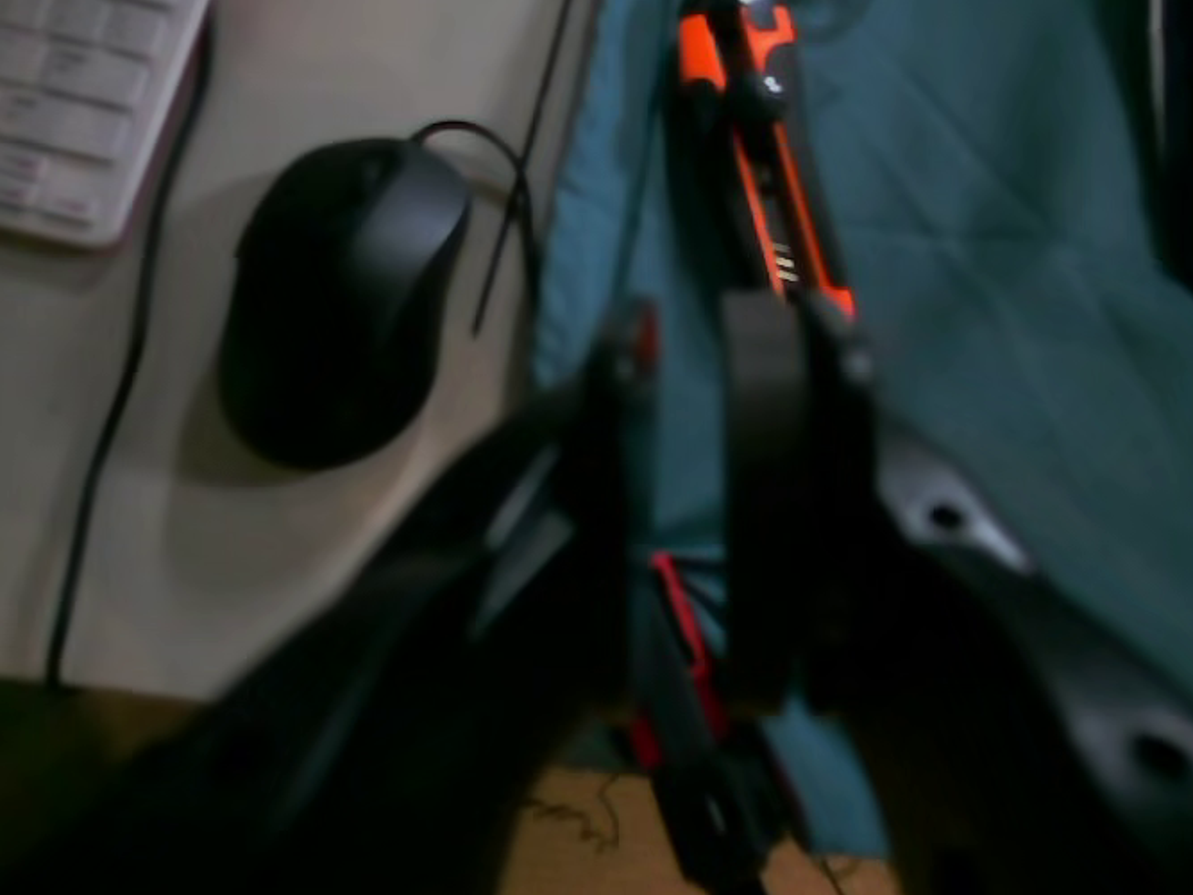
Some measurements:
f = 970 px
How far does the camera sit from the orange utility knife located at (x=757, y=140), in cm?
31 cm.

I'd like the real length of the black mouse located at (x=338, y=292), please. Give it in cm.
10 cm.

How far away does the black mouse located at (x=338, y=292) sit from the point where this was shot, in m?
0.28 m.

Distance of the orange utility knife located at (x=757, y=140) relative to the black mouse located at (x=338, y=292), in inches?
5 in.

